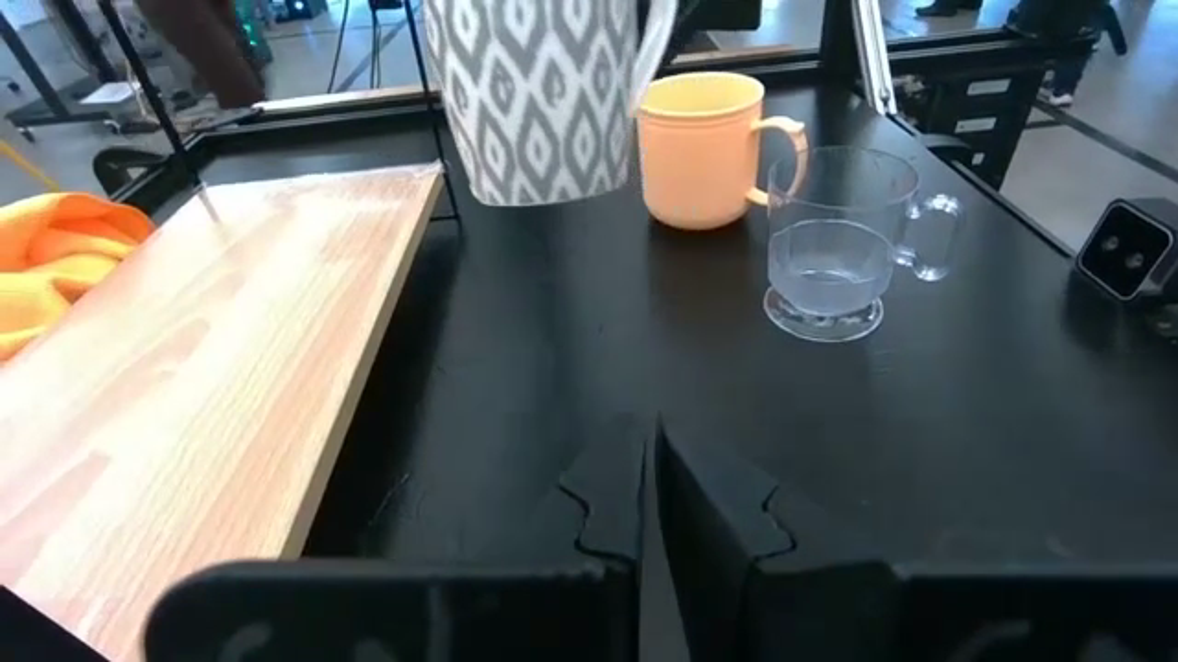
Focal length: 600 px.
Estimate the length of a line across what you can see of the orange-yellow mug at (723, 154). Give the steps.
Physical size ≈ 9.9 cm
Edges: (717, 71), (729, 222)
Apparent size = √((729 - 717)² + (222 - 71)²) = 151 px
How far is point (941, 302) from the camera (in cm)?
32.4
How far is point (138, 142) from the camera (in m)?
2.767
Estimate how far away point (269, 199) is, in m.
0.415
